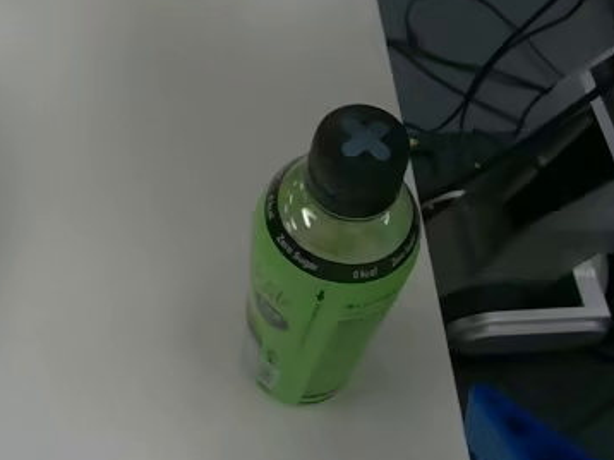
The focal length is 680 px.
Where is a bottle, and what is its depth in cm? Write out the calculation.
Position in the image: (331, 280)
Edge pixels: (250, 250), (415, 259)
Span in pixels = √((415 - 250)² + (259 - 250)²) = 165 px
Physical span ≈ 6.0 cm
Distance from the camera = focal length × physical span / span in pixels = 680 × 6.0 / 165 = 24.7 cm
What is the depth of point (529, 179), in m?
0.770
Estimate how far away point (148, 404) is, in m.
0.372
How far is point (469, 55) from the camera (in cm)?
147.1
